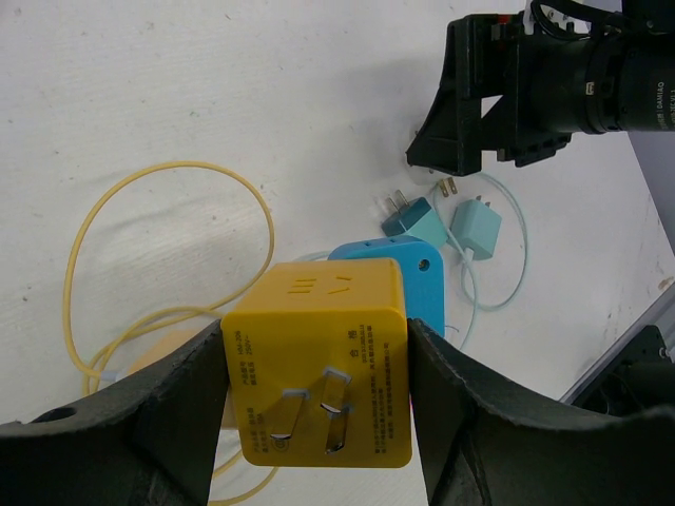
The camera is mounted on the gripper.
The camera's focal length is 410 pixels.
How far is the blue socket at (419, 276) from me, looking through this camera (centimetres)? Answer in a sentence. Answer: That's 19.5 centimetres.
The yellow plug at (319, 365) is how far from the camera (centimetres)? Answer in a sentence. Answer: Its depth is about 12.8 centimetres.
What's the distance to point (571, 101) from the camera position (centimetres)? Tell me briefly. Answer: Roughly 24.8 centimetres from the viewpoint.
